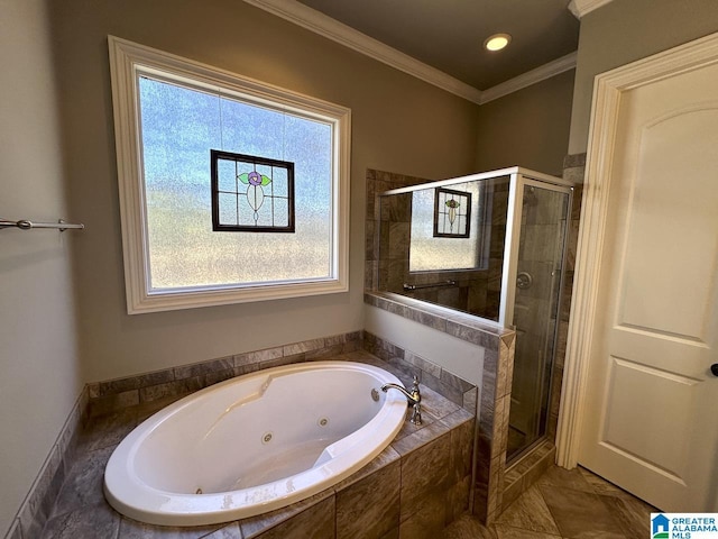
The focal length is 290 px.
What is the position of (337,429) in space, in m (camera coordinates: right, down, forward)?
(-0.14, 1.05, 1.91)

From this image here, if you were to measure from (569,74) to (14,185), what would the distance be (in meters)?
3.14

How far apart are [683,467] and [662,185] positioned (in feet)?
4.69

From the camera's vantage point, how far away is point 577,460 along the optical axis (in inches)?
72.1

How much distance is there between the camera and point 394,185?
2340mm

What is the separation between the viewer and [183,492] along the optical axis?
1322 mm

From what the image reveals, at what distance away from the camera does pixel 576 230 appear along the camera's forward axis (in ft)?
5.63

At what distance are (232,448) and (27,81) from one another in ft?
5.93

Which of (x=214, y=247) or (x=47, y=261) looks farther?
(x=214, y=247)

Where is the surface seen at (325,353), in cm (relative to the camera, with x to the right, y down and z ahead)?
(-25, 62, 216)

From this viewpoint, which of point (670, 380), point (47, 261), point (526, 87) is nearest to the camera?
point (47, 261)

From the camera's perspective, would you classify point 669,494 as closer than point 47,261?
No

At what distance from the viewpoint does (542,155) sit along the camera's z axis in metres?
2.33

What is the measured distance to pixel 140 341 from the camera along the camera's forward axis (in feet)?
5.11

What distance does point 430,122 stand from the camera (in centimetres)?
248

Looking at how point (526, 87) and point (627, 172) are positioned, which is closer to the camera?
point (627, 172)

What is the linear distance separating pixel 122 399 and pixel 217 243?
3.13ft

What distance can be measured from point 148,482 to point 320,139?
2.04 m

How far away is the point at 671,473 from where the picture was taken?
1508 millimetres

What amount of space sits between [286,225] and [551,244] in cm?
169

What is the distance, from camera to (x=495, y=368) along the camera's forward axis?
4.59ft

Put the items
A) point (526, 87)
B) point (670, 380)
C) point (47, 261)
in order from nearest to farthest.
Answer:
point (47, 261) → point (670, 380) → point (526, 87)

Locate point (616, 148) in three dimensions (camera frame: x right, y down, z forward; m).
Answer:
(1.42, -0.67, 1.60)
